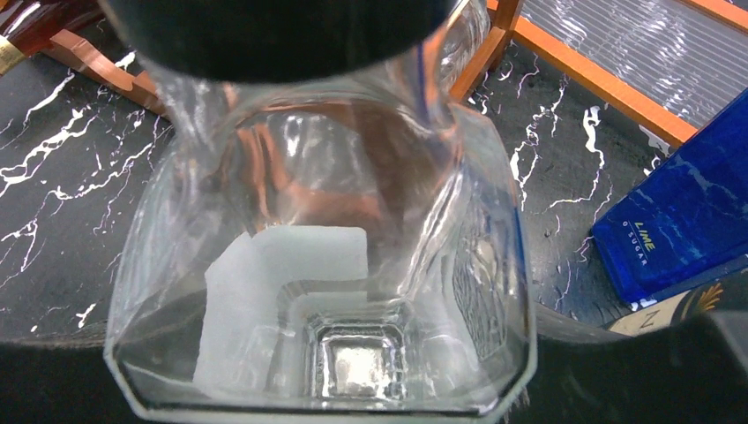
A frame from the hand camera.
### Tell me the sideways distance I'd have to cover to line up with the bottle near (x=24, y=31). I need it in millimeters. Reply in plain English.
Compared with the fingertips, the bottle near (x=24, y=31) sits off to the side by 281 millimeters to the left.

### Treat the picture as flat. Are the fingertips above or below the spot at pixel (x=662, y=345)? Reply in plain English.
The fingertips appear above the spot at pixel (x=662, y=345) in the picture.

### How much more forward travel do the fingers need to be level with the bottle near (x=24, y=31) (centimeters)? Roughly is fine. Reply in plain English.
Moving straight along its axis, the tool tip reaches the level of the bottle near (x=24, y=31) after 24 centimeters.

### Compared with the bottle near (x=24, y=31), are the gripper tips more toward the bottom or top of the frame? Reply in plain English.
The gripper tips are closer to the bottom edge than the bottle near (x=24, y=31).

